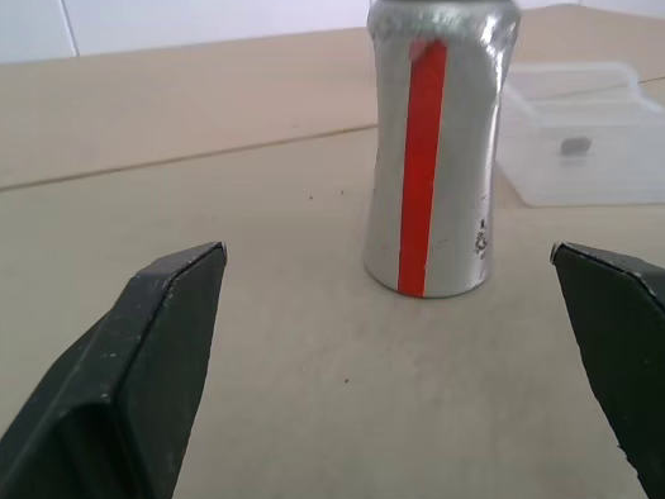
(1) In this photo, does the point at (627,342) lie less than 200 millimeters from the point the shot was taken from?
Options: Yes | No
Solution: Yes
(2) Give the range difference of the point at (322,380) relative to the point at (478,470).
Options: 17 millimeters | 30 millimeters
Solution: 30 millimeters
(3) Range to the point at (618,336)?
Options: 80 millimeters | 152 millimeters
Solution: 80 millimeters
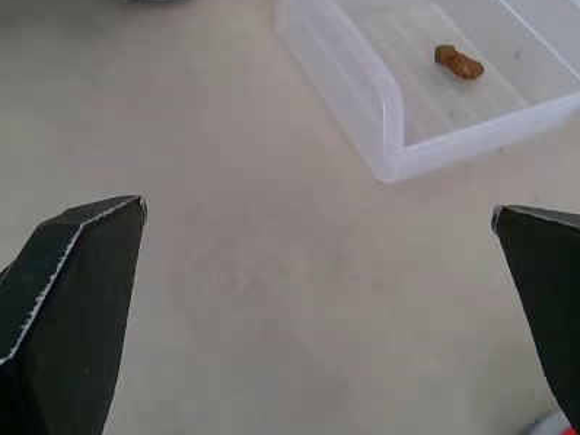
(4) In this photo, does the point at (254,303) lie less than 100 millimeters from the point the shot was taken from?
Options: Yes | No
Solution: No
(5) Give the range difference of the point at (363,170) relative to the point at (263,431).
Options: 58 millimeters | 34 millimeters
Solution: 58 millimeters
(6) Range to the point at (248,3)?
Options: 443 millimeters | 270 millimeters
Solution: 270 millimeters
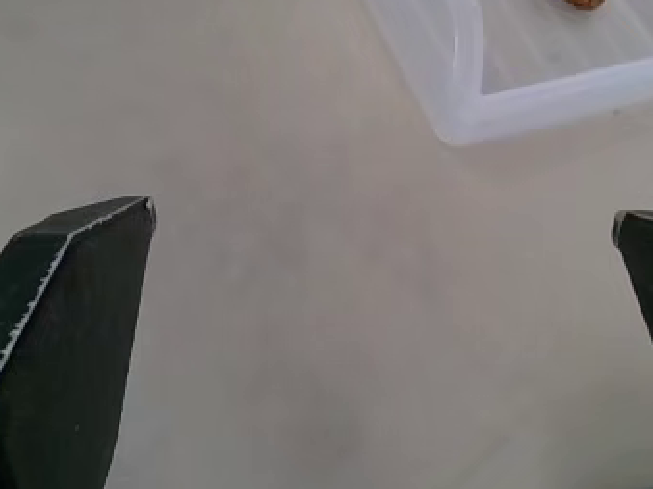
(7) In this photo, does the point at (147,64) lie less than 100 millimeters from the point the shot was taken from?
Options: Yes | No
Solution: No
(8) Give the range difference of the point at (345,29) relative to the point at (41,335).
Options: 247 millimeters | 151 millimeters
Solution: 151 millimeters
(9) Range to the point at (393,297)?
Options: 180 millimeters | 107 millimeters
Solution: 180 millimeters
